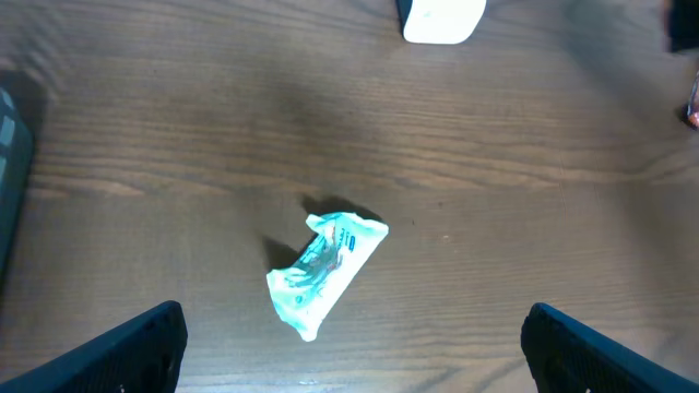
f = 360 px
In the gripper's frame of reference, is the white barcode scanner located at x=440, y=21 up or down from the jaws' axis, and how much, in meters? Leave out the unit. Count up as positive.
+0.075
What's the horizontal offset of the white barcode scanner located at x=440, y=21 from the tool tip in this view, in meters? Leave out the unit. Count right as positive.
+0.100
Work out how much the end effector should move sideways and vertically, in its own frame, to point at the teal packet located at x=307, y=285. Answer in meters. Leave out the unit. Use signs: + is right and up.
-0.038, -0.125
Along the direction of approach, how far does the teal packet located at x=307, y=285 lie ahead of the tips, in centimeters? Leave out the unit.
16.3
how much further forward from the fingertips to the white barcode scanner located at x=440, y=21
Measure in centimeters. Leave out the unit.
38.1
